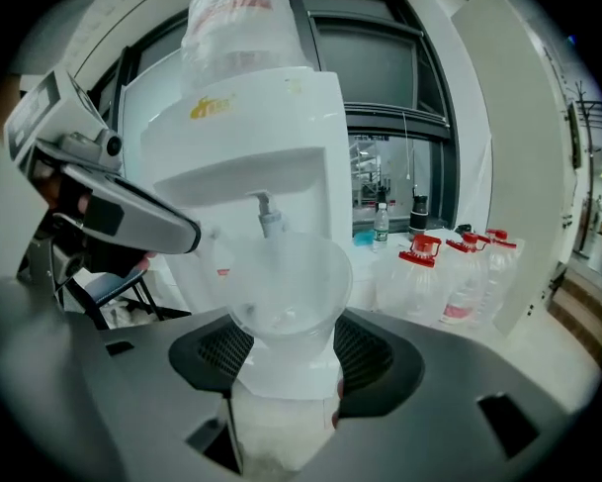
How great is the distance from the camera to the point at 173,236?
83 mm

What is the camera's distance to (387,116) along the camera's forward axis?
1.993ft

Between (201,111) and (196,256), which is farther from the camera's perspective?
(196,256)

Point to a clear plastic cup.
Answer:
(288, 288)

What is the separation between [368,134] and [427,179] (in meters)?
0.66

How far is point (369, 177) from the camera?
3.323 feet

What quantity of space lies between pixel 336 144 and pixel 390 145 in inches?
45.02

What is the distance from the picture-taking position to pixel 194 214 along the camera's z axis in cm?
19.8

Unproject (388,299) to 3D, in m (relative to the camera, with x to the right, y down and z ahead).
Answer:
(0.311, 0.206, 0.468)

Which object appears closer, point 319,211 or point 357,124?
point 319,211

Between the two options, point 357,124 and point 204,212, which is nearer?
point 204,212

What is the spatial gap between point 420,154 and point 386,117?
0.61m

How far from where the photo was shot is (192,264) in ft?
0.74

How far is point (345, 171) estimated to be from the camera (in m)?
0.15

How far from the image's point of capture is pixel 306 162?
0.17 m

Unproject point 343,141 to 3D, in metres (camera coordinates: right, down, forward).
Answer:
(0.046, -0.106, 0.139)

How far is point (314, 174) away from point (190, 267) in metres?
0.25

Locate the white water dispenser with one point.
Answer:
(249, 145)

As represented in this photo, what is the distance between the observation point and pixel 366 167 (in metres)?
0.97
